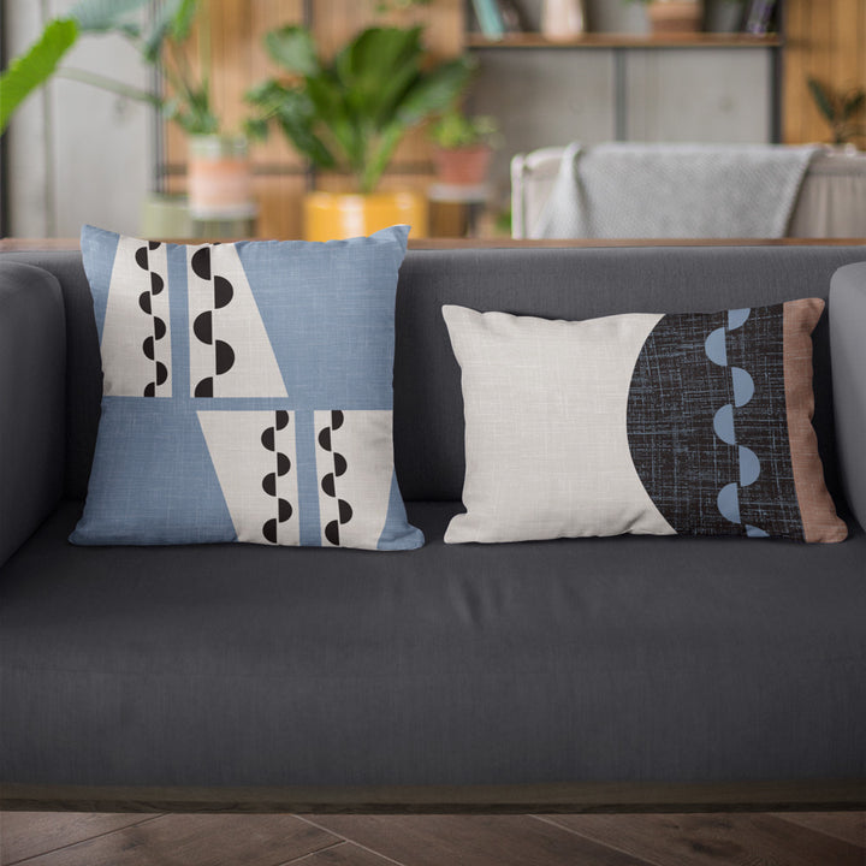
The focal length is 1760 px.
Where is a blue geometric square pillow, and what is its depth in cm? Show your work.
Location: (245, 392)
Endpoints: (166, 243), (325, 546)
Size in the image = sqrt((325 - 166)^2 + (546 - 243)^2) = 342 px
Actual size ≈ 41.8 cm
Distance from the camera = focal length * actual size / size in the image = 1760 * 41.8 / 342 = 215.1 cm
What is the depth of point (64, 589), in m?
2.01
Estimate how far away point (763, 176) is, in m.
2.64
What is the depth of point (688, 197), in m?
2.69
